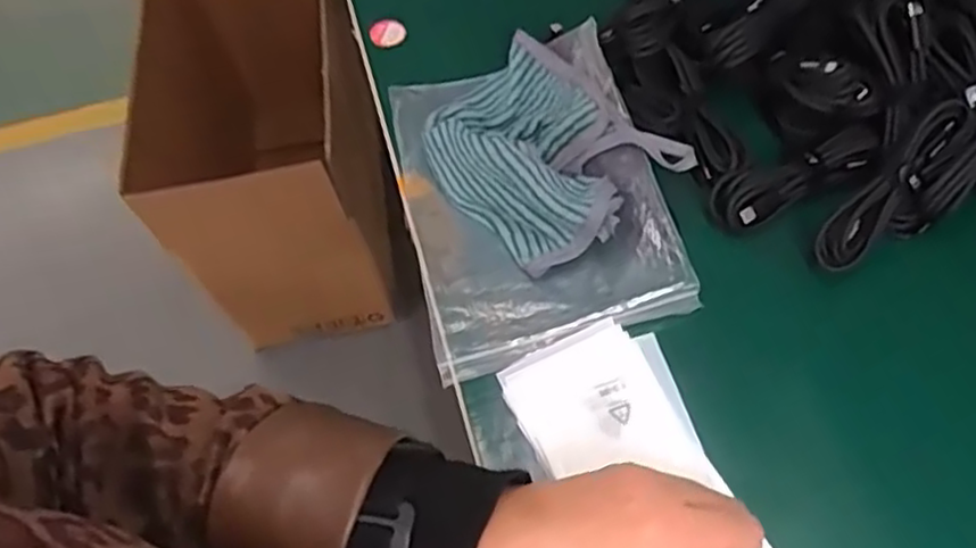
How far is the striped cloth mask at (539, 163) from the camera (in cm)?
45.7
